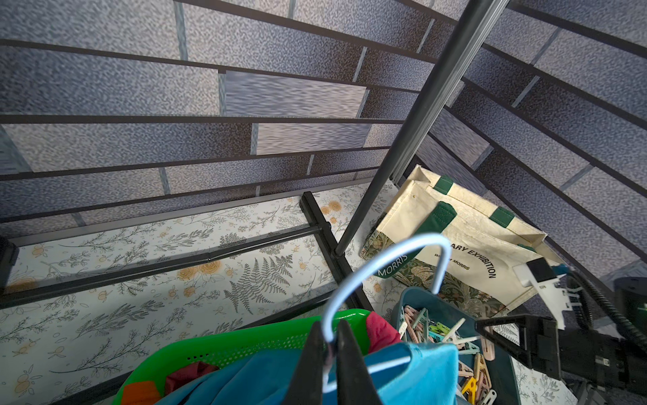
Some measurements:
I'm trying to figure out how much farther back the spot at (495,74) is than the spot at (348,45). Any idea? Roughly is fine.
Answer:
0.13 m.
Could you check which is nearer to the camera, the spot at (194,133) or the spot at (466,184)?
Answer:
The spot at (194,133).
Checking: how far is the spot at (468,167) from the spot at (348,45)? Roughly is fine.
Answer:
0.50 m.
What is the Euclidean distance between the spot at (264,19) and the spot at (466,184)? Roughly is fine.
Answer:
0.68 m.
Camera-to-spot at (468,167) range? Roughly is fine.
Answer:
0.71 m.
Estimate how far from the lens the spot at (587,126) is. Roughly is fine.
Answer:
0.49 m.
